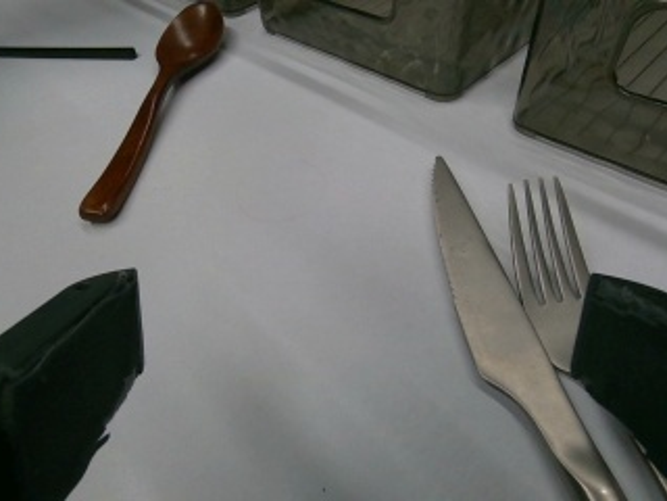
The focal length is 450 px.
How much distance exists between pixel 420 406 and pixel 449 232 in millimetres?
65

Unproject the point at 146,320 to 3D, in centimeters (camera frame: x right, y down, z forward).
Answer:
(-6.7, 2.5, 15.8)

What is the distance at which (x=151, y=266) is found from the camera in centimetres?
17.4

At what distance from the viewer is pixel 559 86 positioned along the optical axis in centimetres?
18.1

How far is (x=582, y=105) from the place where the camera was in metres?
0.179

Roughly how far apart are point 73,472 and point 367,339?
3.75 inches

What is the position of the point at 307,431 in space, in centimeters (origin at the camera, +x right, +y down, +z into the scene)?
(-0.8, 5.2, 12.9)

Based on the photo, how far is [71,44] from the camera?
31.2 cm

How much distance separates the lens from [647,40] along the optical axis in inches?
9.55

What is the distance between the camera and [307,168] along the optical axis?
0.202 meters

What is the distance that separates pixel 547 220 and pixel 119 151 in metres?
0.190

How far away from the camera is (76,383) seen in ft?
0.215

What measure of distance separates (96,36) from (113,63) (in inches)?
2.02

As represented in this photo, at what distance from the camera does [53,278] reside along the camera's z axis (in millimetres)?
175

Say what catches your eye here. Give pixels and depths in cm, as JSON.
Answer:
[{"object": "brown spoon", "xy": [146, 115], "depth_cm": 22.7}, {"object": "steel knife", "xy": [484, 303], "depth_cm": 14.8}, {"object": "fork", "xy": [547, 251], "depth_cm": 16.2}]

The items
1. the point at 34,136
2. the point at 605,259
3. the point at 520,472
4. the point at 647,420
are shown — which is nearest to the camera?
the point at 647,420

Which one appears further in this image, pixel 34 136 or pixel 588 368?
pixel 34 136

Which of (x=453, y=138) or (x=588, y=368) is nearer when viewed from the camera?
(x=588, y=368)
